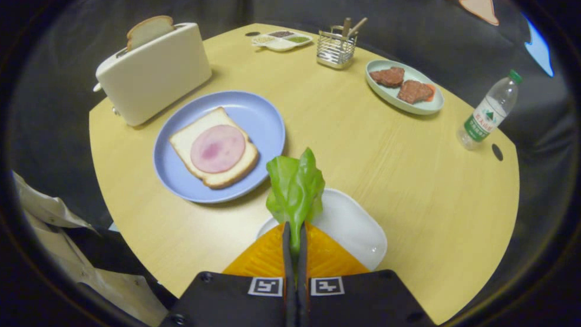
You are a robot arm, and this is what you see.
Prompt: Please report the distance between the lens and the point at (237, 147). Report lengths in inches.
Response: Approximately 10.0 in.

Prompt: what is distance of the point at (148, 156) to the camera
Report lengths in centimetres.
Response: 28.1 cm or so.

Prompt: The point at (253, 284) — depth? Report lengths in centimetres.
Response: I'd say 6.8 cm.

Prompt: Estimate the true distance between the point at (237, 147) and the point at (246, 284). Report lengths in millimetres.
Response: Looks like 213 mm.

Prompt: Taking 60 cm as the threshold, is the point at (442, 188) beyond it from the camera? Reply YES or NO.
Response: NO.

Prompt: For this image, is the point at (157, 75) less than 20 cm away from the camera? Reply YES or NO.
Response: NO.

